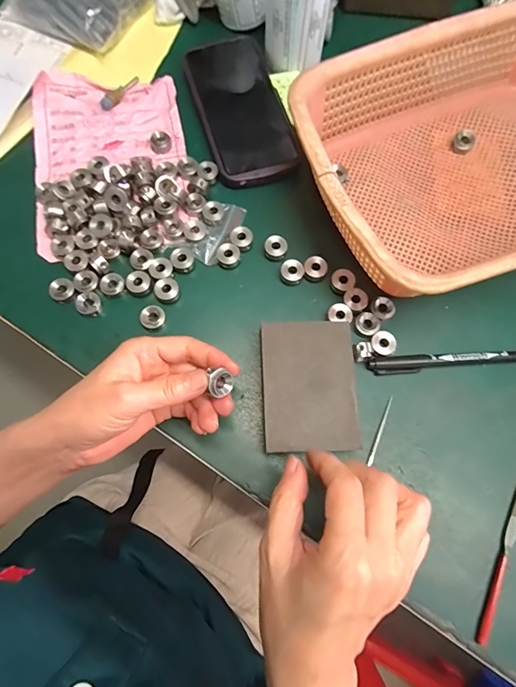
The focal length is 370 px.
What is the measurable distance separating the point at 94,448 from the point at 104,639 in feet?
0.330

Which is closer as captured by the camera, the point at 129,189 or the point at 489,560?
the point at 489,560

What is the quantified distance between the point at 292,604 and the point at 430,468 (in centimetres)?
15.3

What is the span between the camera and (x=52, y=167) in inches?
13.69

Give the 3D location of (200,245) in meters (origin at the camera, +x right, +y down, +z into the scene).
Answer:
(-0.050, -0.085, 0.319)

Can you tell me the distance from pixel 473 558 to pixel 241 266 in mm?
283

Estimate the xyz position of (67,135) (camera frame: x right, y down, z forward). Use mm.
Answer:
(-186, -203, 357)

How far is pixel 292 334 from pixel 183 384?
0.311 feet

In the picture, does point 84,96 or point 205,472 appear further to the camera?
point 205,472

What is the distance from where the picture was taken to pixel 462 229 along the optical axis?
333mm

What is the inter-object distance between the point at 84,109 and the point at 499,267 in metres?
0.398

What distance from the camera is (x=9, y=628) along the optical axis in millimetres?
169

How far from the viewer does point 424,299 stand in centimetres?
31.5

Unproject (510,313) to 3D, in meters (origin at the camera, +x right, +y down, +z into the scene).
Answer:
(0.216, -0.026, 0.313)

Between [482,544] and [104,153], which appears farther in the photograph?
[104,153]

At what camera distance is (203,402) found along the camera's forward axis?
246mm

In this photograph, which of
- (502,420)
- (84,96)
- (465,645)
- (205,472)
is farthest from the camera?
(205,472)

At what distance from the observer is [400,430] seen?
0.284m

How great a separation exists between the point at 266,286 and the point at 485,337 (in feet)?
0.614

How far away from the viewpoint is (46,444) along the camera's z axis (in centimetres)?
22.6

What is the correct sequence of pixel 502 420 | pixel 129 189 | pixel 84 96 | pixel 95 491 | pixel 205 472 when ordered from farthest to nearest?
pixel 205 472 > pixel 95 491 > pixel 84 96 > pixel 129 189 > pixel 502 420

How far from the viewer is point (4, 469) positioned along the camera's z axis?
0.779ft

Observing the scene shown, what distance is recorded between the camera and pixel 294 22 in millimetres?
332
